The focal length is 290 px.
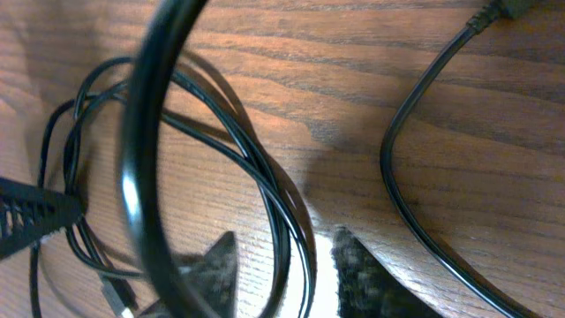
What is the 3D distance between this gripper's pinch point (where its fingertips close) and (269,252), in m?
0.046

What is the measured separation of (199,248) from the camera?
6.11 inches

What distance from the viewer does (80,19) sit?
0.194 m

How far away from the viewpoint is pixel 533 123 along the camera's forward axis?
10.1 centimetres

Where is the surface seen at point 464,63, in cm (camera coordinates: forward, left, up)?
(10.9, -7.1, 3.6)

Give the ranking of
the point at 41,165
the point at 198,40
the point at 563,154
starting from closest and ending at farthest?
the point at 563,154, the point at 198,40, the point at 41,165

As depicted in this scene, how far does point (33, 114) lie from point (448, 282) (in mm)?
284

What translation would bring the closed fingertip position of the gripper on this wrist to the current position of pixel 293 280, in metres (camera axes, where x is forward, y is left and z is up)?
(0.040, -0.007, -0.023)

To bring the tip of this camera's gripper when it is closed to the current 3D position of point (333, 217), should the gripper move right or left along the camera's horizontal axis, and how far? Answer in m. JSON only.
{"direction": "right", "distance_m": 0.024}

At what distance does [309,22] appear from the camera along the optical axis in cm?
13.2

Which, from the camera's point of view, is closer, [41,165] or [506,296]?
[506,296]

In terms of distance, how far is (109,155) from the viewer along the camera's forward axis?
18.2 centimetres

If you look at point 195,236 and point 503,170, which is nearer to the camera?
point 503,170

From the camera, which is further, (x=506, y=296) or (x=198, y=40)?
(x=198, y=40)

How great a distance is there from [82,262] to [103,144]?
0.261 feet

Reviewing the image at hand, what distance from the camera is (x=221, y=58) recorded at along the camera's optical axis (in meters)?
0.150

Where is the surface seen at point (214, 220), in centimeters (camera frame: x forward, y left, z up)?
(15.2, 3.5, -3.3)

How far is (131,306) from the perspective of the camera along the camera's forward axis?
0.574ft

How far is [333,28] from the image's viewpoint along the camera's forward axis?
0.420ft

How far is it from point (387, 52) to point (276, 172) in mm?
72

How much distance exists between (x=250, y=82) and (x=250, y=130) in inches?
0.94

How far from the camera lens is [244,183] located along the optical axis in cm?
14.5

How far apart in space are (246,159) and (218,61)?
2.15 inches

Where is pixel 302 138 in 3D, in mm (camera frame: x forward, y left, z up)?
(133, -10, 9)

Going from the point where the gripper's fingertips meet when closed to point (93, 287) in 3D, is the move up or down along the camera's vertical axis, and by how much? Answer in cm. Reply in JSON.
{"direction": "down", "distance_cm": 5.1}

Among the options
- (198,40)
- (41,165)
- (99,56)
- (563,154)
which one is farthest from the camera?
(41,165)

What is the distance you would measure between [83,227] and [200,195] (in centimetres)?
10.0
